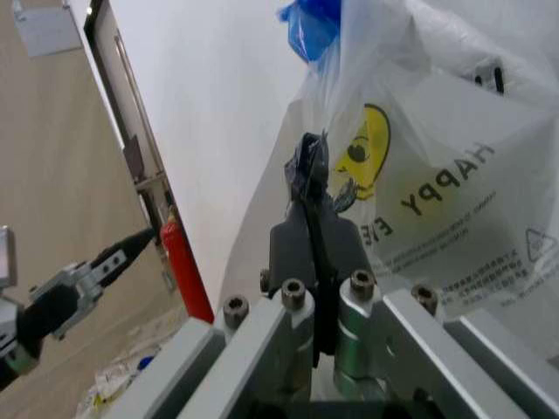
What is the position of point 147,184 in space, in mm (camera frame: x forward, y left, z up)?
(3477, 1602, 234)

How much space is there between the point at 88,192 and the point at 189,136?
1.45 m

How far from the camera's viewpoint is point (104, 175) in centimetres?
191.4

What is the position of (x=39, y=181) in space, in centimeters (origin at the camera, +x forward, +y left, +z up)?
(169.5, 143.6, 13.0)

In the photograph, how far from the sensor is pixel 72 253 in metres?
1.81

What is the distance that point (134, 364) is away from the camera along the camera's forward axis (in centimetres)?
127.2

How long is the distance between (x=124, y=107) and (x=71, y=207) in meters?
2.29

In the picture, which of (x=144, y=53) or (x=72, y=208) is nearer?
(x=144, y=53)

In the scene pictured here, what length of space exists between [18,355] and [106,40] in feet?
13.82

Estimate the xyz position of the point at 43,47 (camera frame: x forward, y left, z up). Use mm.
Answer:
(1699, 1415, 734)

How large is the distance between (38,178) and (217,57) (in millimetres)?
1676

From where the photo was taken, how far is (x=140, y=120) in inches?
137.93

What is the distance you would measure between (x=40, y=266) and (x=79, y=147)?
0.59 m

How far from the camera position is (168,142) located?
895 millimetres

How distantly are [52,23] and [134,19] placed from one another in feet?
4.63

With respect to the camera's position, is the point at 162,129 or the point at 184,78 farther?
the point at 162,129

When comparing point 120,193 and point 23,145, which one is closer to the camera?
point 23,145

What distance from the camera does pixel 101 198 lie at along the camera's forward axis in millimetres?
1907

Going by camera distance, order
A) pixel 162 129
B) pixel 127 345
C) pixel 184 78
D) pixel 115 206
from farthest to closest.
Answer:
pixel 115 206 → pixel 127 345 → pixel 162 129 → pixel 184 78

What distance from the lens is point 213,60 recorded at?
653mm

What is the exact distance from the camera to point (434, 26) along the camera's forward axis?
13.41 inches

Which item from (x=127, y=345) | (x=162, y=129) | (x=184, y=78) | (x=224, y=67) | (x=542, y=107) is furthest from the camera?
(x=127, y=345)

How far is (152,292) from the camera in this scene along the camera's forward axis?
83.87 inches
